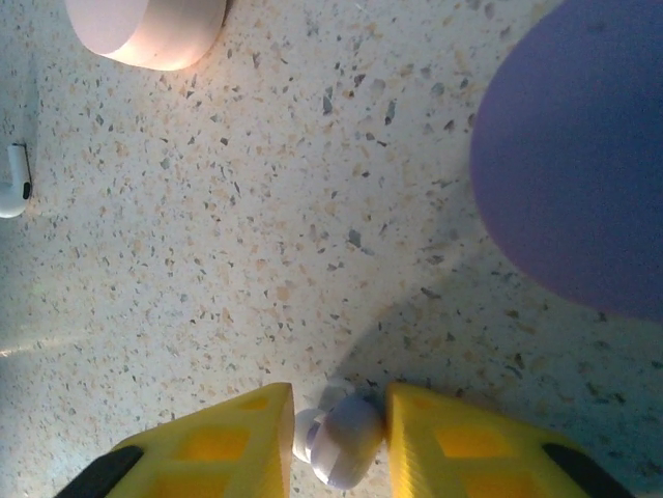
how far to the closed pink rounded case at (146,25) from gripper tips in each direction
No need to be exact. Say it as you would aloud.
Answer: left four centimetres, then up eight centimetres, then forward four centimetres
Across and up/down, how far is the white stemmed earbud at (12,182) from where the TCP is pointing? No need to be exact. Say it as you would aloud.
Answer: left fourteen centimetres, then up two centimetres
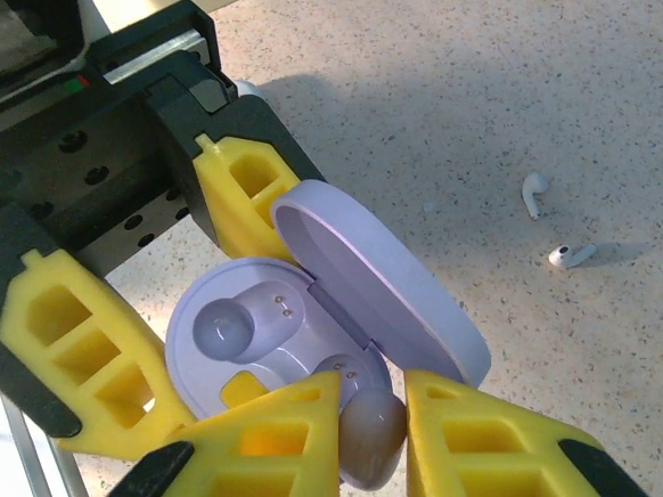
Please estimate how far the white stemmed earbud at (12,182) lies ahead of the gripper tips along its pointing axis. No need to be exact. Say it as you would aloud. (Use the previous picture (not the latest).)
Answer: ten centimetres
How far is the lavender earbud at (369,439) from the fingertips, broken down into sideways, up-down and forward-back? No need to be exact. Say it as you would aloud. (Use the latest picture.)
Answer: left zero centimetres, then down zero centimetres, then back one centimetre
